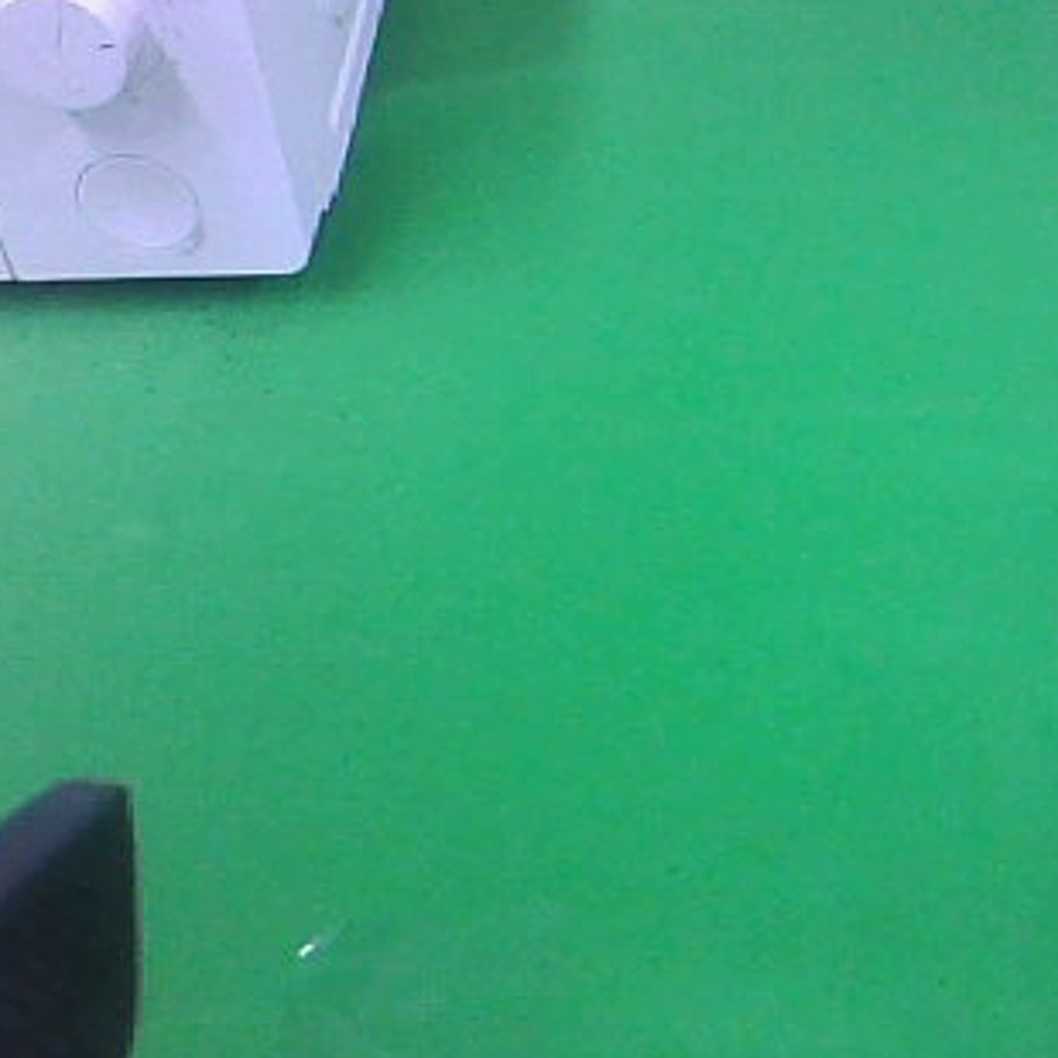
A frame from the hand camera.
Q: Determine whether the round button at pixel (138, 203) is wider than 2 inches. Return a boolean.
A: False
